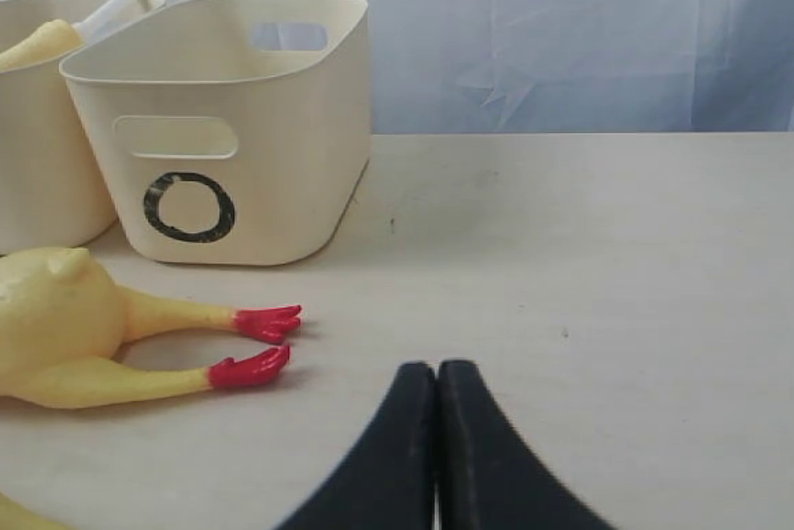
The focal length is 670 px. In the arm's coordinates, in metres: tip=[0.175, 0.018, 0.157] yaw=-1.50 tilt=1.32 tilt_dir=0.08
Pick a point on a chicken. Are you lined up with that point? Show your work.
Chicken: at (69, 319)
Where the gripper would land if lowered vertically: below the image
Gap right in the image ≈ -0.197 m
Gap up in the image ≈ 0.191 m
Image right, in the arm's axes = (cos(yaw), sin(yaw)) = (cos(-1.50), sin(-1.50)) = (0.071, -0.997)
Image up, in the arm's axes = (-sin(yaw), cos(yaw)) = (0.997, 0.071)
Move = gap right · image right + gap up · image up = -0.197 · (0.071, -0.997) + 0.191 · (0.997, 0.071) = (0.176, 0.210) m
Target = tip + move = (0.175, 0.018) + (0.176, 0.210) = (0.351, 0.228) m
Distance to move = √(0.176² + 0.210²) = 0.274 m
Lined up (within 0.02 m)? 0.274 ≥ 0.02, so no
